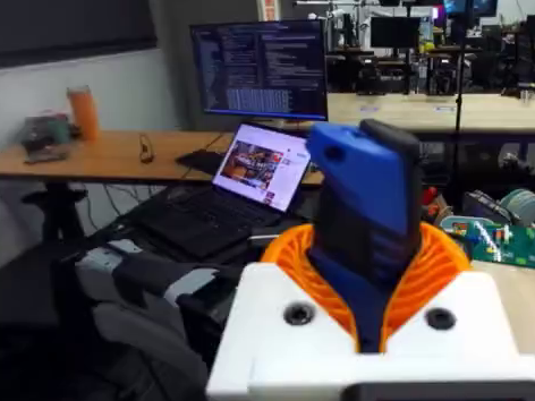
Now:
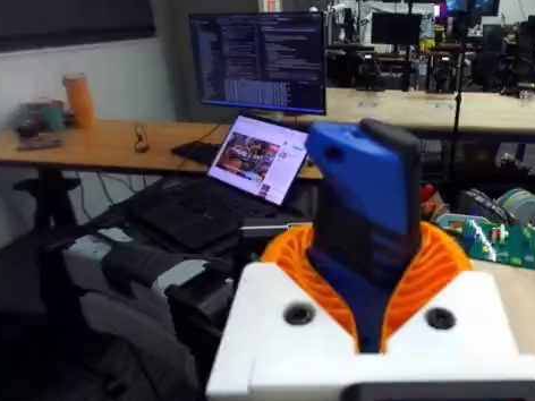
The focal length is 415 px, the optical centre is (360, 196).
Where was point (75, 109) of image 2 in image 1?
[80, 121]
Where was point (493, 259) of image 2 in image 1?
[498, 260]
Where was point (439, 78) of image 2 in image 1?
[439, 80]
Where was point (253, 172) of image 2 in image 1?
[257, 180]
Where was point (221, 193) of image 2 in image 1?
[227, 201]
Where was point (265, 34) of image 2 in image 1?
[266, 43]
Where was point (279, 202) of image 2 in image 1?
[283, 208]
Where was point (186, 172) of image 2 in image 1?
[191, 181]
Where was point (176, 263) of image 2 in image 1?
[185, 272]
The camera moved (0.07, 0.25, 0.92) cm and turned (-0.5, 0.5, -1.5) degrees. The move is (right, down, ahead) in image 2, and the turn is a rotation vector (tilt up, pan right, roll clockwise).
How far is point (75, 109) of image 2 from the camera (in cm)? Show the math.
Match in image 1: (80, 121)
Lens distortion: small
Corrected for the turn = (80, 121) rotated by (0.5, -0.5, 1.5) degrees = (76, 109)
Parallax in x = 76 - 75 = 1 px, too small to triangulate
Depth by eye ≈ 223.0 cm
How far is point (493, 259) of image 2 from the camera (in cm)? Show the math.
Match in image 1: (498, 260)
Lens distortion: small
Corrected for the turn = (498, 260) rotated by (0.5, -0.5, 1.5) degrees = (492, 260)
Parallax in x = 492 - 493 = -1 px, too small to triangulate
Depth by eye ≈ 79.7 cm
